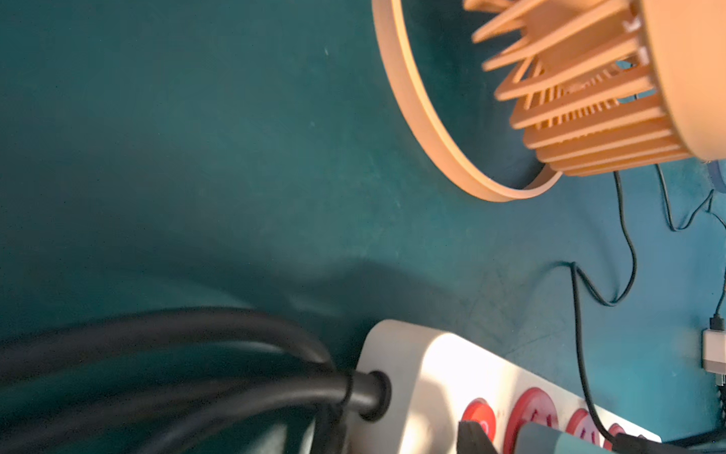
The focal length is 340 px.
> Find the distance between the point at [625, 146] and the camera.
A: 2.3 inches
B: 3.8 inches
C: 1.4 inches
B: 3.8 inches
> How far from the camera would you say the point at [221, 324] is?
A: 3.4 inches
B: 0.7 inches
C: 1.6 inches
A: 3.4 inches
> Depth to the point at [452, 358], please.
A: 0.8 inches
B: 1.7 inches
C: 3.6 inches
C: 3.6 inches
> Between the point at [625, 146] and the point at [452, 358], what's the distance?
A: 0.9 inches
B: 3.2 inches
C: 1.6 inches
B: 3.2 inches
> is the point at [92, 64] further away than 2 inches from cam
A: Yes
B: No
A: Yes
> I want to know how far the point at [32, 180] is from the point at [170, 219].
1.0 inches.
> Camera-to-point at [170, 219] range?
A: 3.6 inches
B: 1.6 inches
A: 3.6 inches
